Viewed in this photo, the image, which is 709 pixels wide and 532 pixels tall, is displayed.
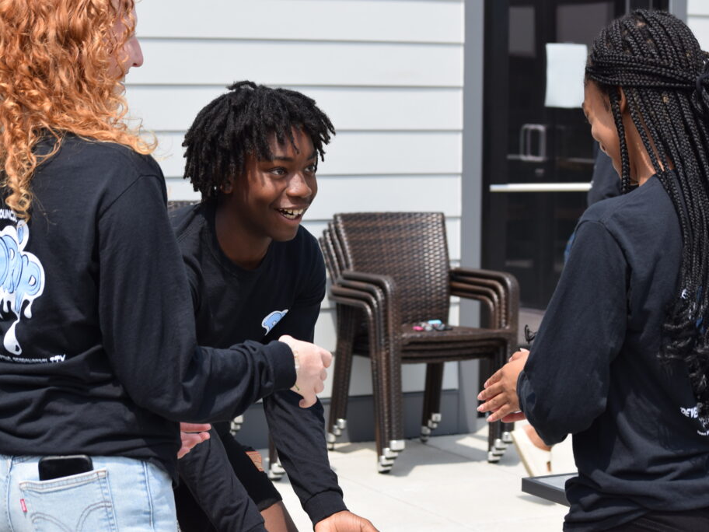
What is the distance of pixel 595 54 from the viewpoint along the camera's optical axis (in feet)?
12.3

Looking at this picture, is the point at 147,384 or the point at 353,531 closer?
the point at 147,384

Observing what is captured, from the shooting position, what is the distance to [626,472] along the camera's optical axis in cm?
357

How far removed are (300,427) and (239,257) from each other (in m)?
0.46

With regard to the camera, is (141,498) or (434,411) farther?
(434,411)

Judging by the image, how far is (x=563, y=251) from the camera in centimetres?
1322

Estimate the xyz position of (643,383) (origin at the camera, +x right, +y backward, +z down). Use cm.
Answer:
(46, -357, 19)

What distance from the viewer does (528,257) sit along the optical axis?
12857mm

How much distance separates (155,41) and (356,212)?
1398 mm

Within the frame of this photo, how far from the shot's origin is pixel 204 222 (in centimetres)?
482

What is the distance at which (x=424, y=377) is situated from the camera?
11.5 meters

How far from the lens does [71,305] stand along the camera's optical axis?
3.28 metres

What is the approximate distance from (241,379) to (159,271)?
11.3 inches

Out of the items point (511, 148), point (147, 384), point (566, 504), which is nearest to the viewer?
point (147, 384)

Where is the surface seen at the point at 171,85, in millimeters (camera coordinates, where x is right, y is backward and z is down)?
(-850, -10440, -836)

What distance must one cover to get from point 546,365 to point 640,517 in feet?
0.97

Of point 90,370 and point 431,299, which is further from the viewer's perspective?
point 431,299

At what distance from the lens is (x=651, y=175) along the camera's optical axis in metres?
3.70

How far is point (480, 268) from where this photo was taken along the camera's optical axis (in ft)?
38.4

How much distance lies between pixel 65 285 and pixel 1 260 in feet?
0.57

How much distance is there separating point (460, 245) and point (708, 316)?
26.3ft

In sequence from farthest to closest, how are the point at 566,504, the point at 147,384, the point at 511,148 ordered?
the point at 511,148
the point at 566,504
the point at 147,384

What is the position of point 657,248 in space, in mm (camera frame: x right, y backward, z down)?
(470, -3487, -27)
